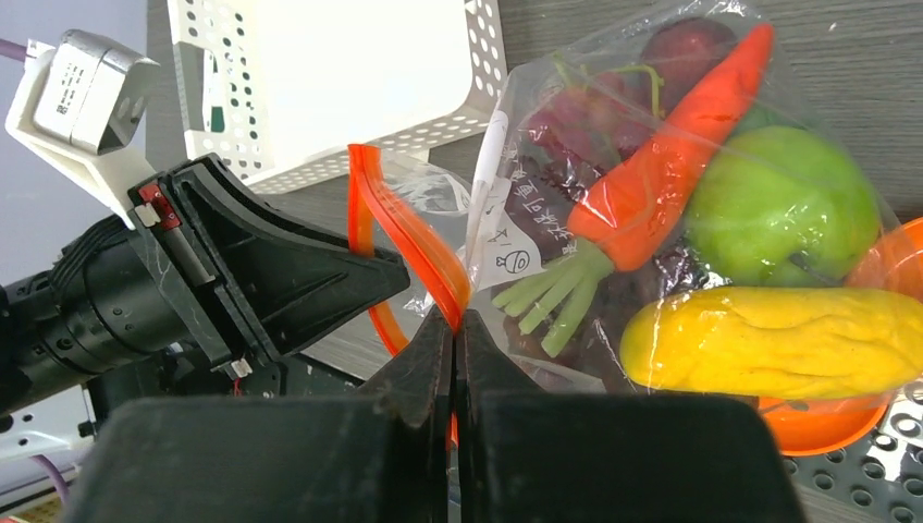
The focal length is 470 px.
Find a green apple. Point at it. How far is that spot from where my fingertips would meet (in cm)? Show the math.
Where the fingertips would meet: pixel (454, 316), depth ≈ 14.9 cm
Green apple: pixel (783, 204), depth ≈ 18.7 cm
Forward = object depth - fingertip depth = 18.7 - 14.9 = 3.8 cm
Right of the fingertips ≈ 13.1 cm
Down from the fingertips ≈ -4.0 cm
Total distance = √(forward² + right² + down²) = √(3.8² + 13.1² + (-4.0)²) = 14.2 cm
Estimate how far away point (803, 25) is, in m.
0.248
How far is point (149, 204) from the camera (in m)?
0.194
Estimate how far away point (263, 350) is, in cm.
22.9
